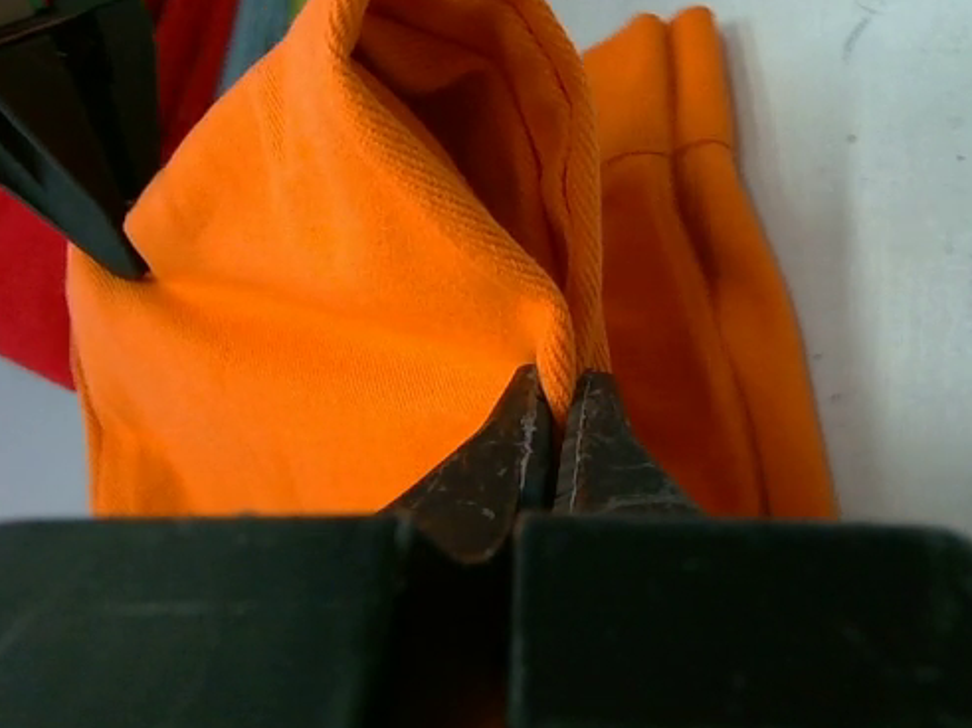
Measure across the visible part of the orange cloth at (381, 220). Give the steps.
True span ~ 17.4 cm
Edge pixels: (127, 220), (755, 221)
Span in pixels = sqrt((755 - 127)**2 + (221 - 220)**2) = 628 px
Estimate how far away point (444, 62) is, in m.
0.147
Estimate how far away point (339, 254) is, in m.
0.160
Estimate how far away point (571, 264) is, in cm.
14.3
